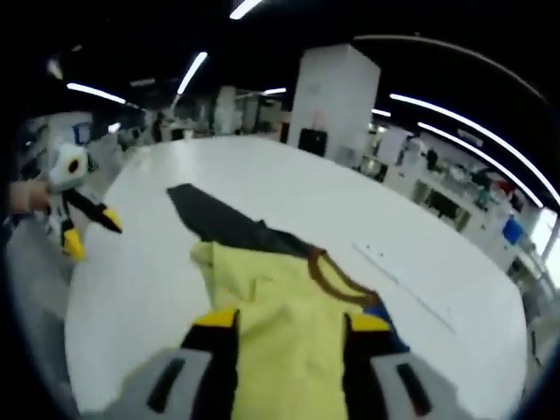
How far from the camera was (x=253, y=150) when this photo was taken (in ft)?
3.377

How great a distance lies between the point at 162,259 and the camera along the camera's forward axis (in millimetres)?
251

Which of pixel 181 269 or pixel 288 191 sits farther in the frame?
pixel 288 191

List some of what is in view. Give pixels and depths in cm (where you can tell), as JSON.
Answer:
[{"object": "yellow cloth", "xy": [280, 289]}, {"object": "brown collar", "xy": [337, 280], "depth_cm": 27.4}]

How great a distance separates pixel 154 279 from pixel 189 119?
5.627 metres

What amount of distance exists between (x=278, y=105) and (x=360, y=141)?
300.7 cm

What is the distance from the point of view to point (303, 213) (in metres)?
0.458

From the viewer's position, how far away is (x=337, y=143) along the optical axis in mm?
2605

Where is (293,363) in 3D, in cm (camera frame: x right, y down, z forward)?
(0.6, 14.8, 15.7)

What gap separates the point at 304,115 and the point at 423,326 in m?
3.166

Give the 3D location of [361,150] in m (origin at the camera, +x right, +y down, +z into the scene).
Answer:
(1.032, -1.070, 2.275)

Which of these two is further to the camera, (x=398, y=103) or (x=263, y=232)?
(x=398, y=103)

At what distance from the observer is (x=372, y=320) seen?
0.085 meters

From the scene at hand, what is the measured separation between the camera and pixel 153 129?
3466 mm

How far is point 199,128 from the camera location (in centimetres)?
434.5

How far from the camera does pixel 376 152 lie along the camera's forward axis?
2.122 metres

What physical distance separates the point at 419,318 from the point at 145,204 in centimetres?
65.8

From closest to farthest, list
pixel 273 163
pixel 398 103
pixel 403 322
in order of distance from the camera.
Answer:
pixel 403 322 < pixel 273 163 < pixel 398 103
